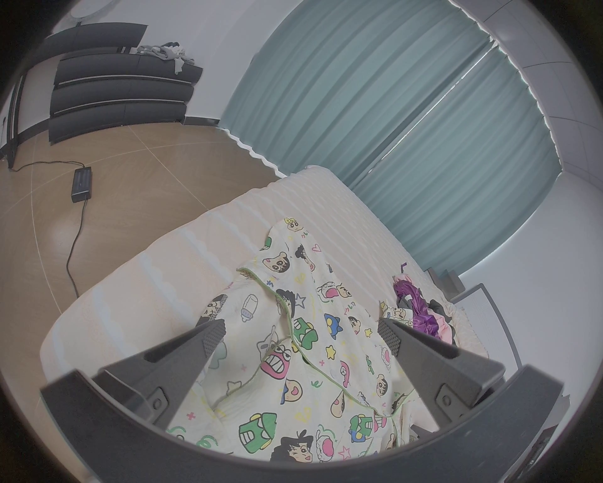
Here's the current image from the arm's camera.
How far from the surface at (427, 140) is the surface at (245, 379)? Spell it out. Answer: One hundred seventy-three centimetres.
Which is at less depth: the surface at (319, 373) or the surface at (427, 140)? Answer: The surface at (319, 373).
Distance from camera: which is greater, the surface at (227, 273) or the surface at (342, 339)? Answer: The surface at (342, 339).
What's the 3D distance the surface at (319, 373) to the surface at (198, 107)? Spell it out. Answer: One hundred ninety-seven centimetres.
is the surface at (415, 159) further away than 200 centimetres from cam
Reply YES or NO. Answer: NO.
